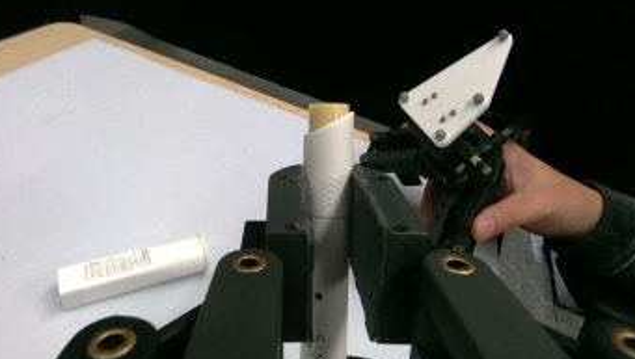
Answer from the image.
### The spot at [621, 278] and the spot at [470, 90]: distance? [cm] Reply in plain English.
The distance is about 20.5 centimeters.

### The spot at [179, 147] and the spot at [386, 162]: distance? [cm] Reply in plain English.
The distance is about 18.9 centimeters.

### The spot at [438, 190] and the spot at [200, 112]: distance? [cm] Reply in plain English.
The distance is about 25.3 centimeters.

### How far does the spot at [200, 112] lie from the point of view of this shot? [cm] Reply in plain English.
It's roughly 41.9 centimeters from the lens.

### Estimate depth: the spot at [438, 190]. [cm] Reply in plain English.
The camera is 30.9 centimeters from the spot at [438, 190].

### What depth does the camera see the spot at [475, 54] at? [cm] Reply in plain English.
Close to 27.2 centimeters.

